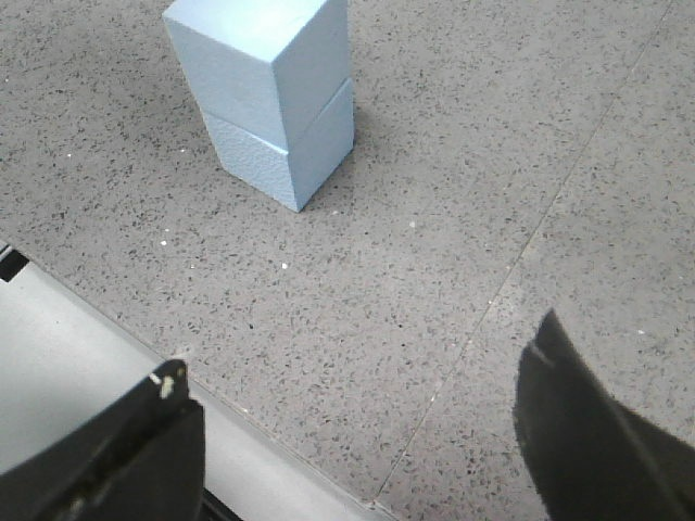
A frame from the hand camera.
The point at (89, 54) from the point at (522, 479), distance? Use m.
0.387 metres
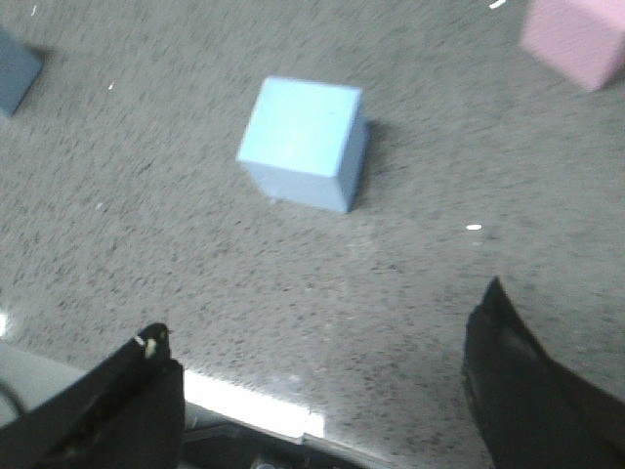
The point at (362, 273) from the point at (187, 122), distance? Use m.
0.179 metres
